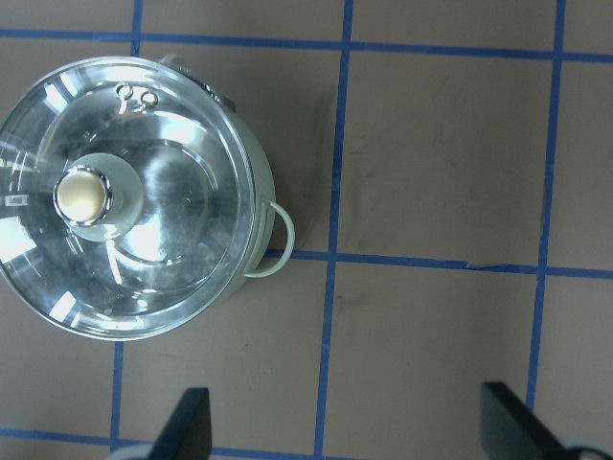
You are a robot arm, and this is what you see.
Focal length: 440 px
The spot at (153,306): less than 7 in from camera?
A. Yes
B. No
B.
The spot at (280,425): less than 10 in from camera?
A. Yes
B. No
B.
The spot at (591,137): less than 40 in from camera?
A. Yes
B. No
A.
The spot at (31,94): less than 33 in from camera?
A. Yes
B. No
A.
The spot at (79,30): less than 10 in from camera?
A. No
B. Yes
A.
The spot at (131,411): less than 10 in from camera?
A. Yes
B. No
B.
